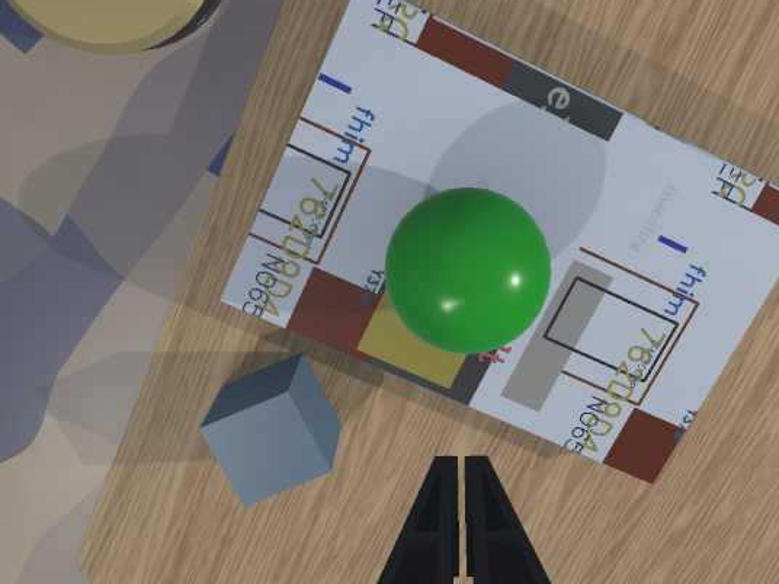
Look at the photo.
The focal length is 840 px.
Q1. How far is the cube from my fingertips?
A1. Distance from the fingertips to the cube: 223 millimeters.

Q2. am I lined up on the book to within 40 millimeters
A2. no

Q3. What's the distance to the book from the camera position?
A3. The book is at a depth of 337 millimeters.

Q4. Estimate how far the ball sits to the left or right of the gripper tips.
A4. The left/right gap between the gripper fingers and the ball measures 3 millimeters right.

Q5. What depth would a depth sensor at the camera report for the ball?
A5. The scene depth at the ball is 280 millimeters.

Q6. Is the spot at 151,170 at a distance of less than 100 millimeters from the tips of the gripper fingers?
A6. no

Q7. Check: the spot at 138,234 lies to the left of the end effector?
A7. yes

